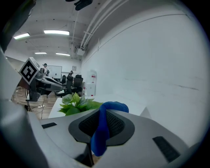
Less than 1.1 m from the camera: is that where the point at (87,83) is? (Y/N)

N.

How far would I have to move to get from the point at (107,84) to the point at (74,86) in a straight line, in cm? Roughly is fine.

Approx. 186 cm.

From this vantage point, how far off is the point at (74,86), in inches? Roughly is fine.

Approx. 86 in.

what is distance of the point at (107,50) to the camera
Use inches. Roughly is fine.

Approx. 47 in.

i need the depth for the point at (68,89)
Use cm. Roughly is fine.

Approx. 155 cm.

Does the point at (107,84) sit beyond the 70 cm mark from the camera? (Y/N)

Y.

